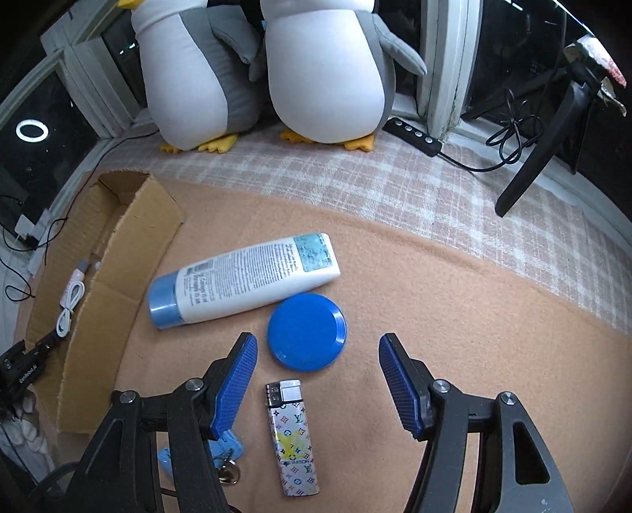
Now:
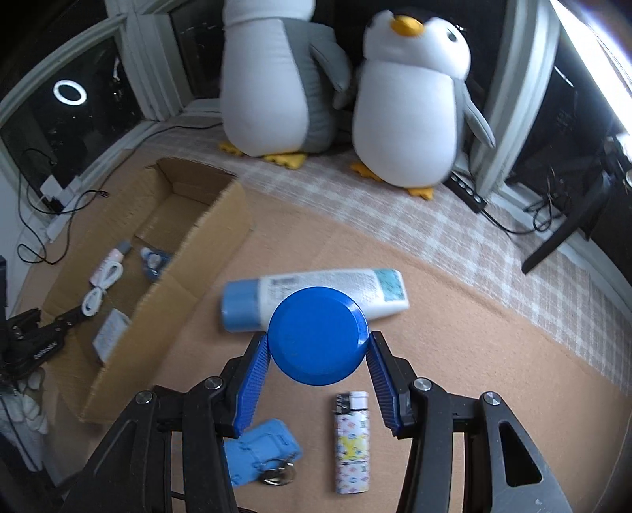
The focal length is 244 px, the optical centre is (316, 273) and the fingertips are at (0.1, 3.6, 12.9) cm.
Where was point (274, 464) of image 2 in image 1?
[218, 462]
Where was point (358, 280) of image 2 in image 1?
[274, 252]
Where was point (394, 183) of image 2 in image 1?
[325, 141]
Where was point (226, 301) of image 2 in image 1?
[151, 298]
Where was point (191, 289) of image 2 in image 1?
[127, 292]
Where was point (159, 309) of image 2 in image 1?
[98, 316]
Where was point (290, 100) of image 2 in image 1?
[204, 86]
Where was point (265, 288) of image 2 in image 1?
[181, 278]
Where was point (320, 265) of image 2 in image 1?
[244, 243]
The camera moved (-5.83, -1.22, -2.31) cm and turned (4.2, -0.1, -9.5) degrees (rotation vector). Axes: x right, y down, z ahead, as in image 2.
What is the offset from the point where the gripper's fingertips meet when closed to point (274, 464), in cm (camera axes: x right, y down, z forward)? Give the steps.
In image 1: (218, 462)
Lens distortion: too large to triangulate
Estimated depth ≈ 13.6 cm
Right of the camera ≈ -3.1 cm
Down from the camera ≈ 13.9 cm
From the fingertips = (right, down, depth) − fingertips = (-3.1, 13.9, 13.6) − (0.1, 3.6, 12.9) = (-3.2, 10.3, 0.7) cm
Between the fingers? no
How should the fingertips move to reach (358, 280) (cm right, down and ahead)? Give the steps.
In image 1: (274, 252)
Lens distortion: small
With the camera's turn undone = (274, 252) rotated by (-4.2, 0.1, 9.5) degrees = (277, 263)
Disparity in x = 277 − 358 = -81 px
Pixels from centre = 277 − 316 = -39 px
Depth = (focal length × move right − pixels from centre × move ahead) ÷ disparity = (244 × (-5.83) − (-39) × (-2.31)) ÷ (-81) = (-1422.52 − 90.09) ÷ (-81) = -1512.61 ÷ (-81) = 18.7 cm
Right of the camera = (x − centre x) × depth ÷ focal length = (358 − 316) × 18.7 ÷ 244 = 3.2 cm
Down from the camera = (y − centre y) × depth ÷ focal length = (280 − 273) × 18.7 ÷ 244 = 0.5 cm
From the fingertips = (right, down, depth) − fingertips = (3.2, 0.5, 18.7) − (0.1, 3.6, 12.9) = (3.1, -3.1, 5.8) cm
Between the fingers? no
